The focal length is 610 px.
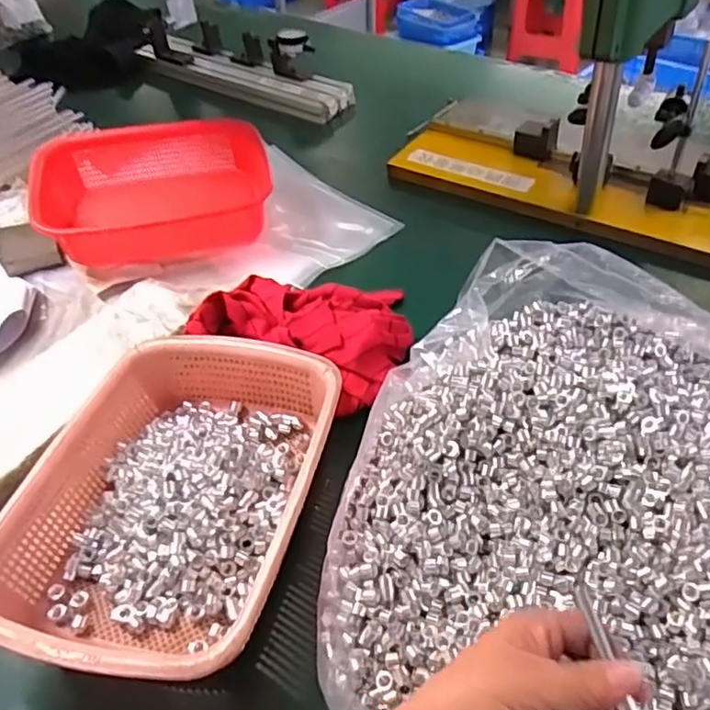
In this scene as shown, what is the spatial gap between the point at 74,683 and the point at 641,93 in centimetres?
85.5

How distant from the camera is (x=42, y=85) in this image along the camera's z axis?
3.538 ft

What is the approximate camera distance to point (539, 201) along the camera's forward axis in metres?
0.82

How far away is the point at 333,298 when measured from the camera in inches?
26.42

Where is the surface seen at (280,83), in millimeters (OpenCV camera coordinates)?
(-129, -479, 1125)

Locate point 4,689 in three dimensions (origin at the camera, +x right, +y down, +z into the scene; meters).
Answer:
(-0.253, 0.242, 0.445)

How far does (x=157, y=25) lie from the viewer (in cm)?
121.6

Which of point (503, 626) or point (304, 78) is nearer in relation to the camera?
point (503, 626)

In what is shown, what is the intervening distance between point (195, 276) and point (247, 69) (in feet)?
1.87

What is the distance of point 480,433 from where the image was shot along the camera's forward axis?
50.3cm

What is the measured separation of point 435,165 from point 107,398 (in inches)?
22.09

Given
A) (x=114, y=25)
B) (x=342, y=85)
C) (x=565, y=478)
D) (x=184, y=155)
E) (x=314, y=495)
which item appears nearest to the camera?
(x=565, y=478)

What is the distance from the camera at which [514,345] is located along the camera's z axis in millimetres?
561

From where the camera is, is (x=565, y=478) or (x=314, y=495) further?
(x=314, y=495)

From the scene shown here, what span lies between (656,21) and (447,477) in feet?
1.73

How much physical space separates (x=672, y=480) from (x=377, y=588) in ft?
0.78

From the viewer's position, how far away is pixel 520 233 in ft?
2.78

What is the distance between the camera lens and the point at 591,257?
0.49m

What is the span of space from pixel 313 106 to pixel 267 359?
2.045ft

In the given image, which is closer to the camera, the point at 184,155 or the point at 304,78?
the point at 184,155

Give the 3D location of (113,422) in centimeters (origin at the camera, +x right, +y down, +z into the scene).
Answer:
(-21.6, 6.2, 56.1)

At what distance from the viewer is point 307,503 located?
527 millimetres

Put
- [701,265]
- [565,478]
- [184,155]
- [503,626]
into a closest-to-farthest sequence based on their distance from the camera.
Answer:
[503,626]
[565,478]
[701,265]
[184,155]
